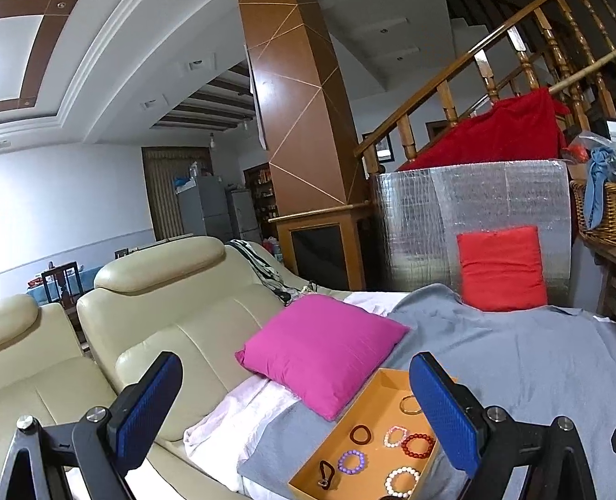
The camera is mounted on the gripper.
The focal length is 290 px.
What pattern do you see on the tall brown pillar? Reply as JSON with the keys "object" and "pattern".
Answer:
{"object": "tall brown pillar", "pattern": "thin pale diagonal lines"}
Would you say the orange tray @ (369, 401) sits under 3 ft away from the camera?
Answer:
yep
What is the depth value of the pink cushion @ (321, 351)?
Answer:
It's 2.3 ft away.
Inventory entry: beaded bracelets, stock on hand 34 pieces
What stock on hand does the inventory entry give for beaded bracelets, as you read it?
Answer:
34 pieces
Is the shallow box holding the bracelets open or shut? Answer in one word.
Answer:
Open
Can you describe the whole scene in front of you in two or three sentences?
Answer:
I'm in a home interior with cream leather seating, a grey cover spread over the surface before me, and cushions resting on it. A shallow box with several bracelets and bangles sits near my gripper. Behind are a wooden staircase, a tall pillar and a fridge in the background.
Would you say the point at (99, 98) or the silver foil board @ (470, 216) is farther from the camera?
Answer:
My answer is the point at (99, 98).
